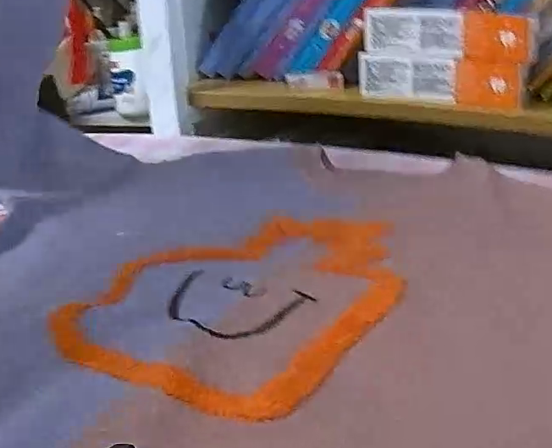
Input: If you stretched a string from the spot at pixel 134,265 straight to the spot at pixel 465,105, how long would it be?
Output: 0.321 m
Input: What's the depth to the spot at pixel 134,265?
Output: 0.338 m
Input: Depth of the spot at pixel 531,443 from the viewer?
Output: 0.183 m
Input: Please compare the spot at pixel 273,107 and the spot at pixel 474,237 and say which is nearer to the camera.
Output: the spot at pixel 474,237
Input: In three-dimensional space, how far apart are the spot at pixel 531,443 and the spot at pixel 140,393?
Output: 0.143 m
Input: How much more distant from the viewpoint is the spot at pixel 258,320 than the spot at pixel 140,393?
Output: 0.047 m
